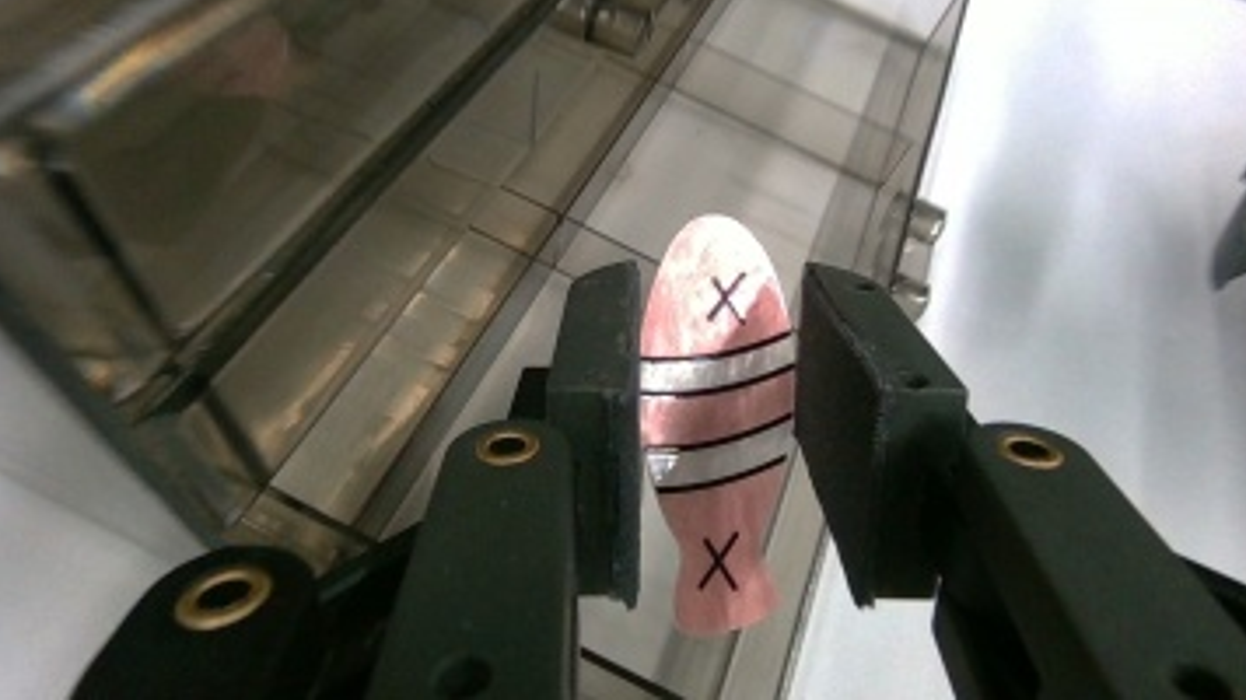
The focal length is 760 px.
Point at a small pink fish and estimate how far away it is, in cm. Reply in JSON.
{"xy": [719, 330], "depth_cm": 9.5}
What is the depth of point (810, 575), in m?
0.144
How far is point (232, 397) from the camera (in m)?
0.079
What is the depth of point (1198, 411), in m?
0.184
